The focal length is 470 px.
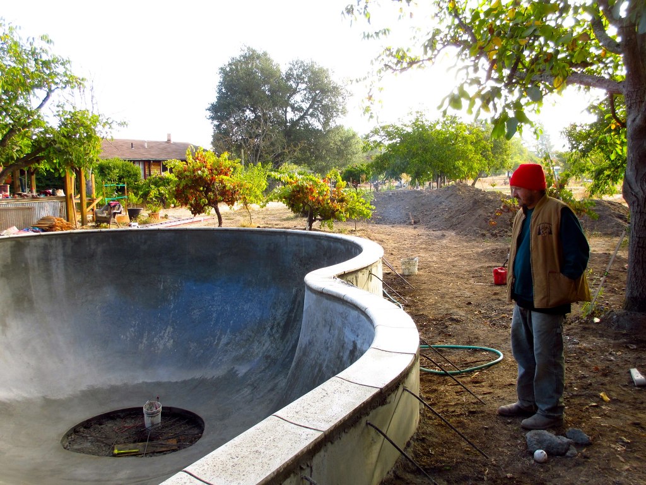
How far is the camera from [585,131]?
813cm

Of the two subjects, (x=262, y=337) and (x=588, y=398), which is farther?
(x=262, y=337)

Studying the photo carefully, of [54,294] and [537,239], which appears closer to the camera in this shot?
[537,239]

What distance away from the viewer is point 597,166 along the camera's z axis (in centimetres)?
845

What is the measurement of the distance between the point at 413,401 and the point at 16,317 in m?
5.54

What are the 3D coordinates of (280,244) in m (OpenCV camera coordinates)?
(-0.59, 0.02, 6.60)

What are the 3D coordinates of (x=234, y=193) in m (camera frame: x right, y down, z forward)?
(-2.18, -1.21, 11.73)

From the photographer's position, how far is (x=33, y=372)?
568cm

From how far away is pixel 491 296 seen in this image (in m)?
7.01

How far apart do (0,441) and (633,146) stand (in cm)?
694

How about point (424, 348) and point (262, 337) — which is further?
point (262, 337)

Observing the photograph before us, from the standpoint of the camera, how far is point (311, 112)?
36.9m

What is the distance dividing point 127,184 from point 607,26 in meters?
24.2

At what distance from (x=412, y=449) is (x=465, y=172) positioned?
77.4 feet

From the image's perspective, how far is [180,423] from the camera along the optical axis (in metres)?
5.06

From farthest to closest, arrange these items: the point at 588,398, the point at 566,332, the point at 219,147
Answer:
the point at 219,147, the point at 566,332, the point at 588,398

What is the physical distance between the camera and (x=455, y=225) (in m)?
16.6

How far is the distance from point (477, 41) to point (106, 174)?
2618cm

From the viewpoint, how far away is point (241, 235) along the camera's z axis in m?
6.90

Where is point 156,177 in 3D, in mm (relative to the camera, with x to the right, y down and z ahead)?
(-8524, -3316, 24297)

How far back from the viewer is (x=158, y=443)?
4.67 m

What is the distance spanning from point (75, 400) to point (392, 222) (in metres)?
15.1

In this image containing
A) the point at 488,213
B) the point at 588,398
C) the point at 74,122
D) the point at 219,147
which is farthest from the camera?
the point at 219,147
